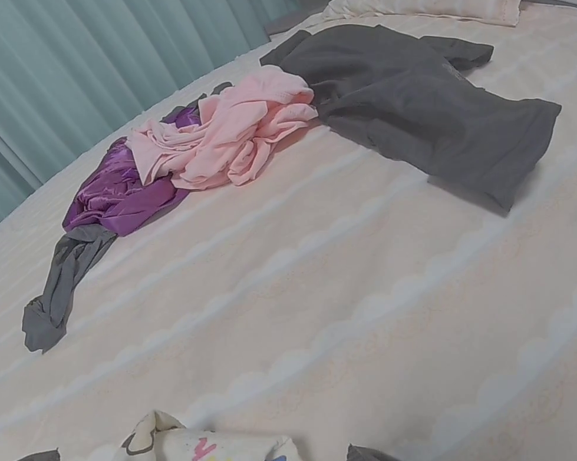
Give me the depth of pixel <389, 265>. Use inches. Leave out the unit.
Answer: 8
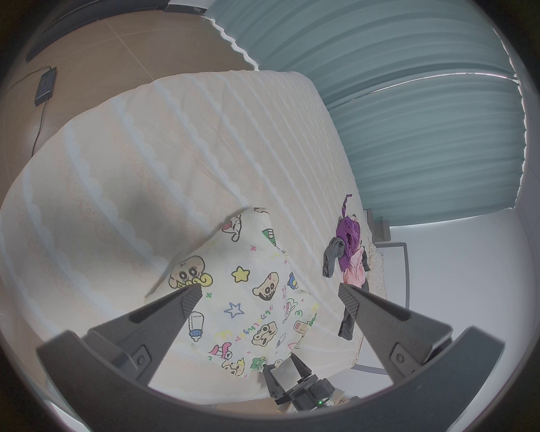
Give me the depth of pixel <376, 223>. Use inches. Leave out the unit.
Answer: 72
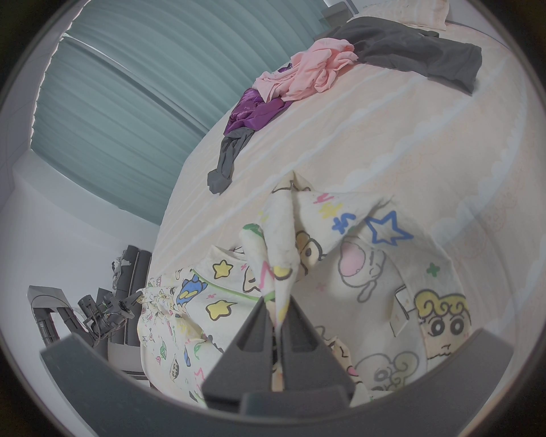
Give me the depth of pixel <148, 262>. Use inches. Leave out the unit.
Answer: 60
